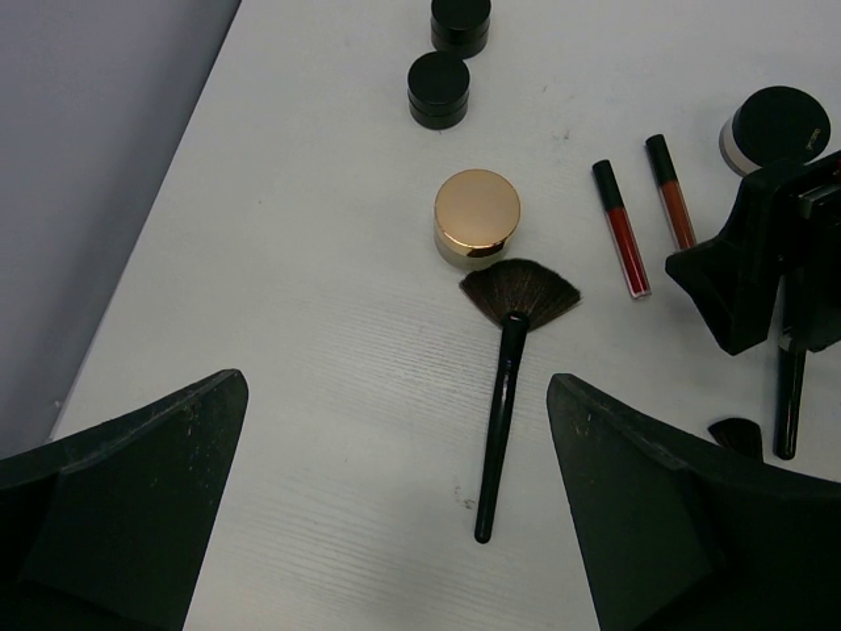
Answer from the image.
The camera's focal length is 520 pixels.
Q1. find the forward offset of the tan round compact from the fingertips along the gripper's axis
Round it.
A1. around 18 centimetres

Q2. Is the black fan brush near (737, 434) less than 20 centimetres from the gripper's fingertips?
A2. no

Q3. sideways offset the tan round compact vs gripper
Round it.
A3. 4 centimetres to the right

